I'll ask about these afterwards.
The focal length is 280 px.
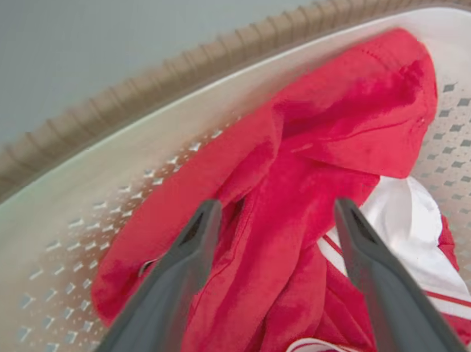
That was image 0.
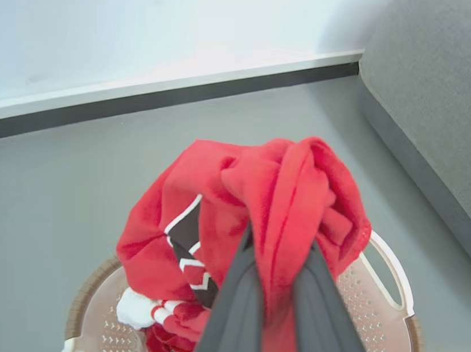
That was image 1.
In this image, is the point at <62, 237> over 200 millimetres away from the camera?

Yes.

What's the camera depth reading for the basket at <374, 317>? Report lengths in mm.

294 millimetres.

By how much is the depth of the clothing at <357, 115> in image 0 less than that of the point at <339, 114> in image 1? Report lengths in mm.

482 millimetres.

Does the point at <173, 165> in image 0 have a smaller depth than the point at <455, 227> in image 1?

Yes.

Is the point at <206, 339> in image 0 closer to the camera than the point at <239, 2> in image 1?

Yes.

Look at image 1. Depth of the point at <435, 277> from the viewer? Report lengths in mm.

423 millimetres.

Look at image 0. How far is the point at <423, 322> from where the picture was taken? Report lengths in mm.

54 millimetres.

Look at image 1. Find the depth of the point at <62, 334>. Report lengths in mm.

360 millimetres.

